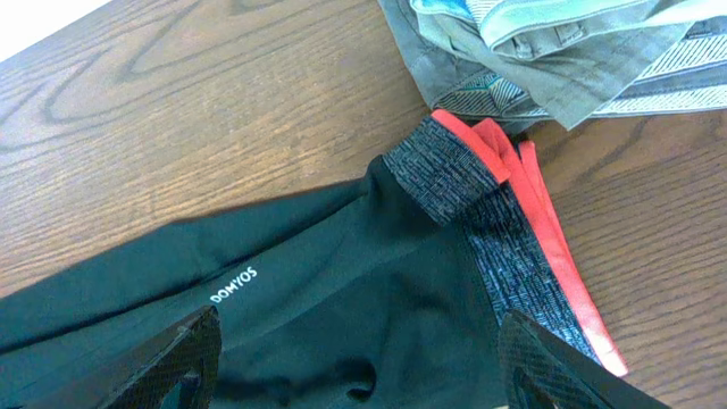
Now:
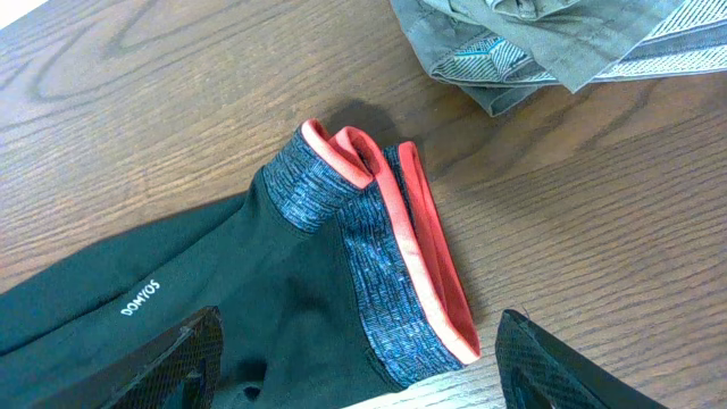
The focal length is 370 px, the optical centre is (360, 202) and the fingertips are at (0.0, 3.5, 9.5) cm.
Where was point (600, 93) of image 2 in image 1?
[594, 128]
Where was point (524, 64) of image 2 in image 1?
[521, 100]
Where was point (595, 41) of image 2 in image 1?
[589, 82]
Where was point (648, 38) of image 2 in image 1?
[638, 78]
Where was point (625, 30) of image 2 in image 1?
[616, 71]
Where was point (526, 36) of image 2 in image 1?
[523, 76]
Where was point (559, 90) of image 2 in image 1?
[554, 125]
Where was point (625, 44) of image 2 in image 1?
[617, 85]
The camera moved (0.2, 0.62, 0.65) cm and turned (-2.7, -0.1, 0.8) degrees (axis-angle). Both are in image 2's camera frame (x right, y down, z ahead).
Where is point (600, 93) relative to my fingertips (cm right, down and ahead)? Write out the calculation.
Match in image 1: (594, 128)
Lens distortion: small
Without the rotation = (594, 128) rotated by (2.7, 0.1, -0.8) degrees = (596, 106)
Shift in y = 106 - 93 = 13 px
Pixels from centre = 106 - 202 = -96 px
Depth = (focal length * move down - pixels from centre * move ahead) / shift = (370 * 0.62 - (-96) * 0.65) / 13 = (229.4 - (-62.4)) / 13 = 291.8 / 13 = 22.4 cm
Right of the camera: about 14.7 cm
Down from the camera: about -6.7 cm
Offset = (right, down, depth) - fingertips = (14.7, -6.7, 22.4) - (0.0, 3.5, 9.5) = (14.7, -10.2, 12.9) cm
If I closed now, would that point be between the fingertips? no
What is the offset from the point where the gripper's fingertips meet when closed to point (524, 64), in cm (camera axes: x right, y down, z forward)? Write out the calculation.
Match in image 1: (521, 100)
Lens distortion: small
Without the rotation = (521, 100) rotated by (2.7, 0.1, -0.8) degrees = (523, 79)
Shift in y = 79 - 64 = 15 px
Pixels from centre = 79 - 202 = -123 px
Depth = (focal length * move down - pixels from centre * move ahead) / shift = (370 * 0.62 - (-123) * 0.65) / 15 = (229.4 - (-79.95)) / 15 = 309.35 / 15 = 20.6 cm
Right of the camera = (x - centre x) * depth / focal length = (524 - 360) * 20.6 / 370 = 9.1 cm
Down from the camera = (y - centre y) * depth / focal length = (64 - 202) * 20.6 / 370 = -7.7 cm
Offset = (right, down, depth) - fingertips = (9.1, -7.7, 20.6) - (0.0, 3.5, 9.5) = (9.1, -11.2, 11.1) cm
If I closed now, would that point be between the fingertips? no
